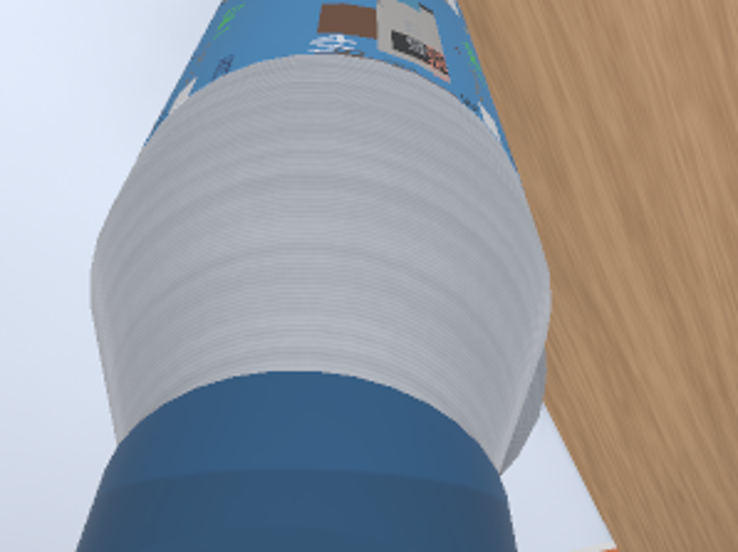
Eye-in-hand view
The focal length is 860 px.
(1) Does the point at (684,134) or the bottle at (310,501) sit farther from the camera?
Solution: point at (684,134)
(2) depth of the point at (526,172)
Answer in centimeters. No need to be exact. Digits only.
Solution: 18
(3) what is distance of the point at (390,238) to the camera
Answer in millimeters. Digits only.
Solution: 66
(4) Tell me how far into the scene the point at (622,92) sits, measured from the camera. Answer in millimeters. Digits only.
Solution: 169
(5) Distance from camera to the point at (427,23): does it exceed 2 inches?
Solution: Yep
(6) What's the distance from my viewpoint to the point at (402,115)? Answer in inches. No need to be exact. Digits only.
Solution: 3
